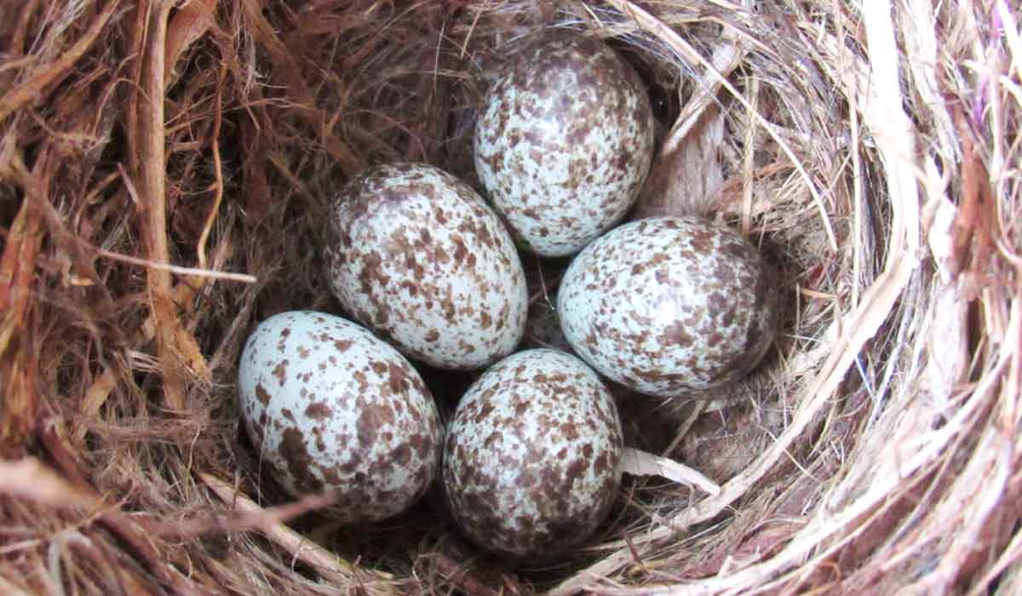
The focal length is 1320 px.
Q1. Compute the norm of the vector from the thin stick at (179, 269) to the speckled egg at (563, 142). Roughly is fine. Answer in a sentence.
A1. I'd say 4 cm.

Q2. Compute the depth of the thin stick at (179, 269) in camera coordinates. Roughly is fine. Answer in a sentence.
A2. It's 10 cm away.

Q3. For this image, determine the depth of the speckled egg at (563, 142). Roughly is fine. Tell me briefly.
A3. 12 cm, roughly.

